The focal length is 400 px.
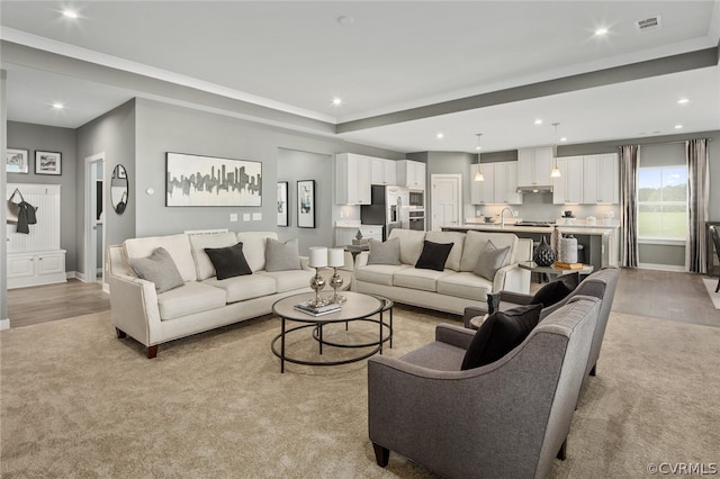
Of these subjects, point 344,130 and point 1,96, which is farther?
point 344,130

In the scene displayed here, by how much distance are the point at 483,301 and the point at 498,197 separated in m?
6.25

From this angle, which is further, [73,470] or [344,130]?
[344,130]

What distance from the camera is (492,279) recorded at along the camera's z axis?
420 centimetres

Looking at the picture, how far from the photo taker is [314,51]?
12.9 feet

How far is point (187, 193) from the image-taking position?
5.30 metres

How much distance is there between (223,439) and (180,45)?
3.52 metres

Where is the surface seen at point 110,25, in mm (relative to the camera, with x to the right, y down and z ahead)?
(-2144, -1844, 3412)

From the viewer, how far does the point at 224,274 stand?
4262mm

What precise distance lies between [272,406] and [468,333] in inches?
51.1

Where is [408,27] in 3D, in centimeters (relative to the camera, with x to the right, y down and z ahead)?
(42, -184, 344)

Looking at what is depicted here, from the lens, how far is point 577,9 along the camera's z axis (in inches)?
125

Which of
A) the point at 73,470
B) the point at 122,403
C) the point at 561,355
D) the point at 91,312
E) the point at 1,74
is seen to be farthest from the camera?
the point at 91,312

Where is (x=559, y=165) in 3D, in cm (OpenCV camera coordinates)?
(439, -162, 872)

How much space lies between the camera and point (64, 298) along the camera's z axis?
5398mm

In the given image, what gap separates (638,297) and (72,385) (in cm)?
641

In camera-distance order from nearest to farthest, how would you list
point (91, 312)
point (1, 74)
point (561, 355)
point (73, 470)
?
point (561, 355)
point (73, 470)
point (1, 74)
point (91, 312)

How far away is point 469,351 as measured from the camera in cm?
167

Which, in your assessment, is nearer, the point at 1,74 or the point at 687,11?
the point at 687,11

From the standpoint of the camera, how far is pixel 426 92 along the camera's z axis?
17.7 feet

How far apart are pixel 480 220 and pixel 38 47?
8.94 meters

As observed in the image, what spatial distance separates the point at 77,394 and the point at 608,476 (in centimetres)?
316

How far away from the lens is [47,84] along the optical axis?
14.0ft
